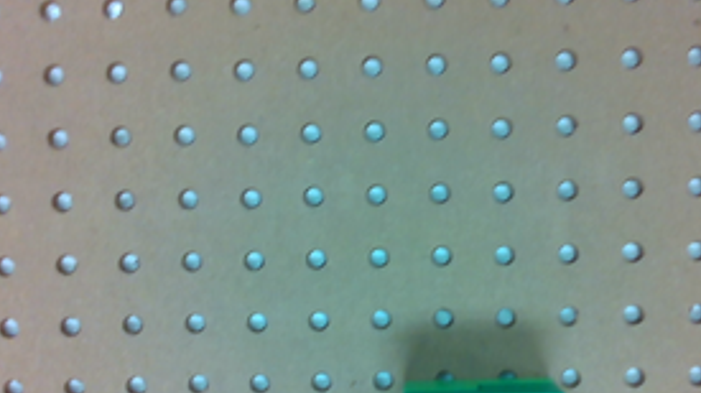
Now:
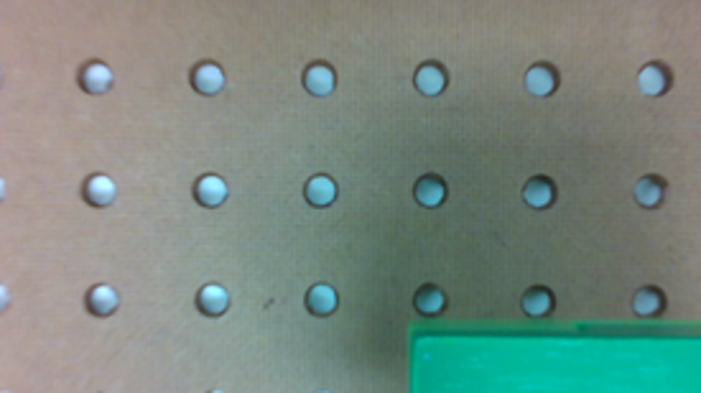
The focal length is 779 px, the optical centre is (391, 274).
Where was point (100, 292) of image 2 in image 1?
[258, 378]
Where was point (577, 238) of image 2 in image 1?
[528, 343]
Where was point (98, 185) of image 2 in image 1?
[256, 319]
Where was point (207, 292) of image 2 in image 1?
[318, 377]
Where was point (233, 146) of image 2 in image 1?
[331, 296]
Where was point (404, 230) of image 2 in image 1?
[429, 341]
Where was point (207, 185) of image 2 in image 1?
[317, 317]
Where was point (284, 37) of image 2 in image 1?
[358, 235]
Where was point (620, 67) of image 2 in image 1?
[549, 247]
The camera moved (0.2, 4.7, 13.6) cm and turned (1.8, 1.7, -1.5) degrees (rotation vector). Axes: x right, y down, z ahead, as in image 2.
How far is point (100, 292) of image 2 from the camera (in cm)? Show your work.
Same point in image 1: (258, 378)
Lens distortion: small
With the camera's turn undone = (258, 378) rotated by (-1.8, -1.7, 1.5) degrees = (230, 400)
Shift in x = 230 - 100 = 130 px
Pixels from centre = 230 - 391 = -161 px
Depth = (focal length × move right - pixels from centre × move ahead) / shift = (779 × 0.2 - (-161) × 13.6) / 130 = (155.8 - (-2189.6)) / 130 = 2345.4 / 130 = 18.0 cm
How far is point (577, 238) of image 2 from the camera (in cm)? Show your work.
Same point in image 1: (528, 343)
Lens distortion: small
With the camera's turn undone = (528, 343) rotated by (-1.8, -1.7, 1.5) degrees = (503, 371)
Shift in y = 371 - 238 = 133 px
Pixels from centre = 371 - 274 = 97 px
Depth = (focal length × move down - pixels from centre × move ahead) / shift = (779 × 4.7 - 97 × 13.6) / 133 = (3661.3 - 1319.2) / 133 = 2342.1 / 133 = 17.6 cm
